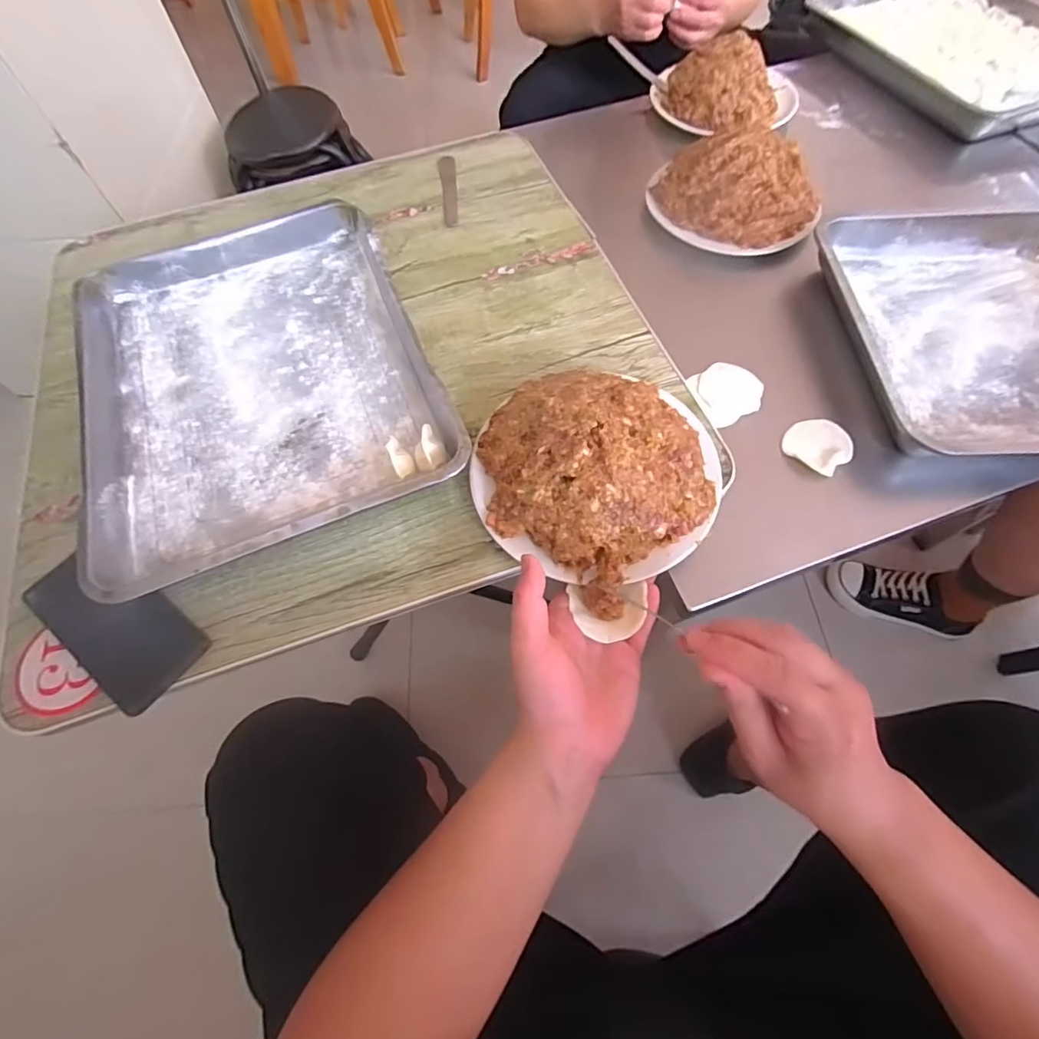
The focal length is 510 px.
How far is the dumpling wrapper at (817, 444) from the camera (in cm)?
50.7
